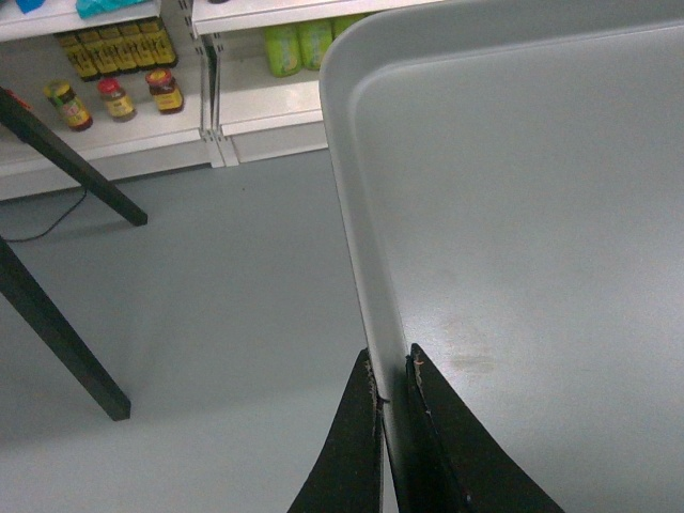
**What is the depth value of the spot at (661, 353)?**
10.2cm

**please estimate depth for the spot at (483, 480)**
6.3cm

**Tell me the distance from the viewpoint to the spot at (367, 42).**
14.6cm

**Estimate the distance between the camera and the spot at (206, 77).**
136.0cm

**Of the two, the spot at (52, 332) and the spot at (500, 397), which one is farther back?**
the spot at (52, 332)

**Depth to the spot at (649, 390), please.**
9.8cm

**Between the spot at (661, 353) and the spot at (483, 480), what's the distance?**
6.8cm

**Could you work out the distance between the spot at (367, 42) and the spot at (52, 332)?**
85.5cm

